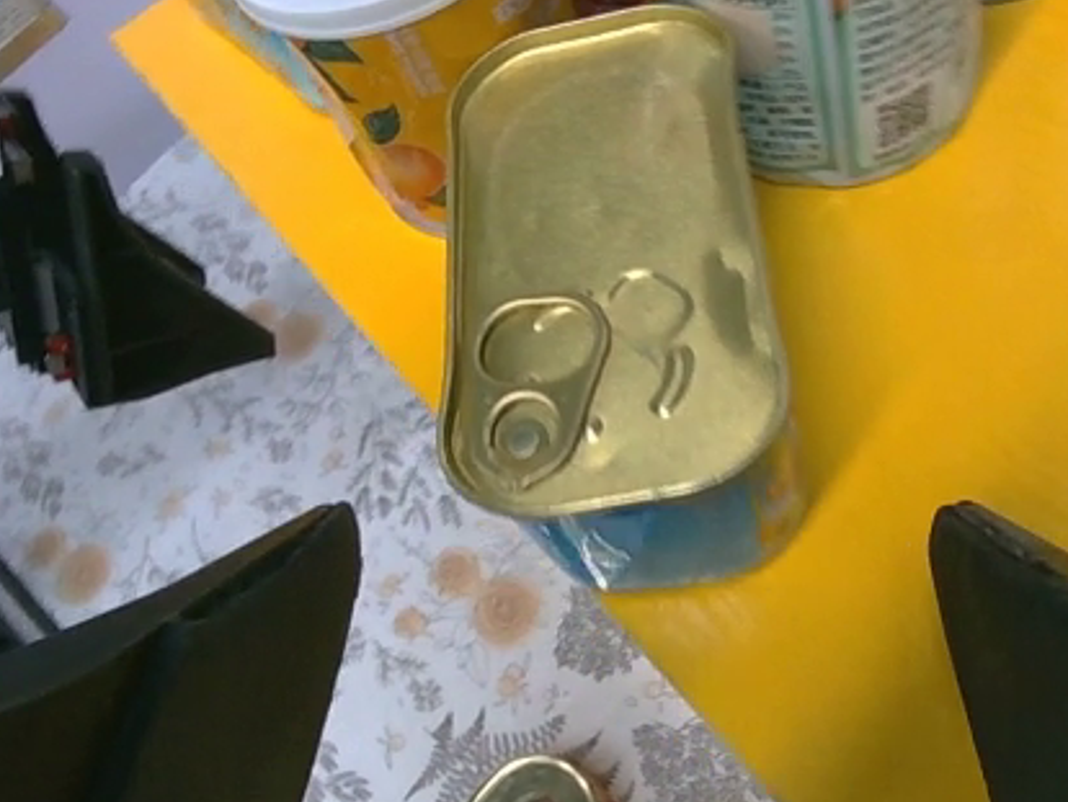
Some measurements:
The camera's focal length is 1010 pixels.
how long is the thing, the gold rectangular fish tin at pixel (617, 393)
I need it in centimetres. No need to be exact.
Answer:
Along its longest axis, the gold rectangular fish tin at pixel (617, 393) measures 10 centimetres.
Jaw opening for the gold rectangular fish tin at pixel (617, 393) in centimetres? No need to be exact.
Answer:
For the gold rectangular fish tin at pixel (617, 393), the width is 5 centimetres.
